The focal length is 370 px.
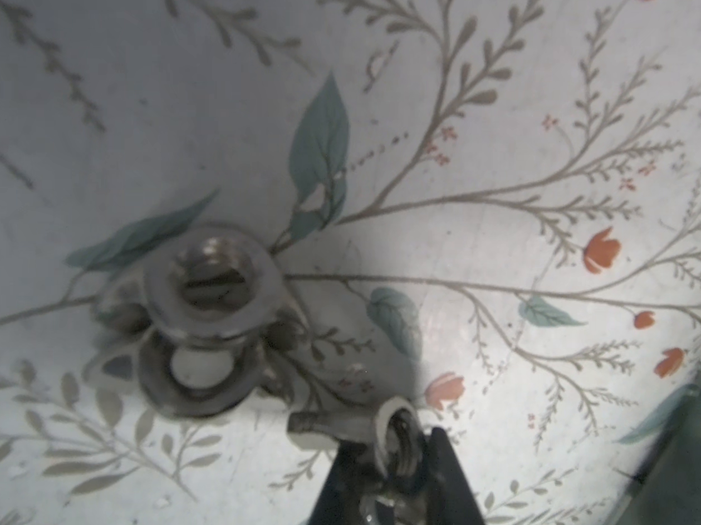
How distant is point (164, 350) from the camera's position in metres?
0.074

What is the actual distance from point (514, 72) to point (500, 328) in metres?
0.058

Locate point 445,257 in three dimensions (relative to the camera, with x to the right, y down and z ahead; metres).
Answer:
(0.022, -0.001, 0.084)

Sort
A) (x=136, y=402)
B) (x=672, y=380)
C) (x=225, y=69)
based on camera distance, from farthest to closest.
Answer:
(x=672, y=380) > (x=136, y=402) > (x=225, y=69)

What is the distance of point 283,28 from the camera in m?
0.061

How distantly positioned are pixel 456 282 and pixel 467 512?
0.042m

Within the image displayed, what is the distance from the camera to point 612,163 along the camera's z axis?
7.8cm

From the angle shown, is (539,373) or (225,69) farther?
(539,373)

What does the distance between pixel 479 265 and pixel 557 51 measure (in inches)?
1.76

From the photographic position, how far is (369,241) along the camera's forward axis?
3.14 inches

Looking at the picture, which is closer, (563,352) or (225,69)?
(225,69)

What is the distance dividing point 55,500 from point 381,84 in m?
0.115

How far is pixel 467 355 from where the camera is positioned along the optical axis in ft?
0.322

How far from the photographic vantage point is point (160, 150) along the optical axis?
0.067 meters

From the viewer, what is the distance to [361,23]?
2.42 inches

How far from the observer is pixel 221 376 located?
3.03 inches

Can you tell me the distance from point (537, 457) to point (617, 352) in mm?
43

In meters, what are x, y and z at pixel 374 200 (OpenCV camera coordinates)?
(0.005, -0.012, 0.076)

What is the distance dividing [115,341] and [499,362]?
9.0cm

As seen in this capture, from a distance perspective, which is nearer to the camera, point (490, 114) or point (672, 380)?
point (490, 114)

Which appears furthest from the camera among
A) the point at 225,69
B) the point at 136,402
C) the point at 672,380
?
the point at 672,380

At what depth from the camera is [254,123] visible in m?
0.067

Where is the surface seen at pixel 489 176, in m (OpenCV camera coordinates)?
(0.030, -0.017, 0.076)
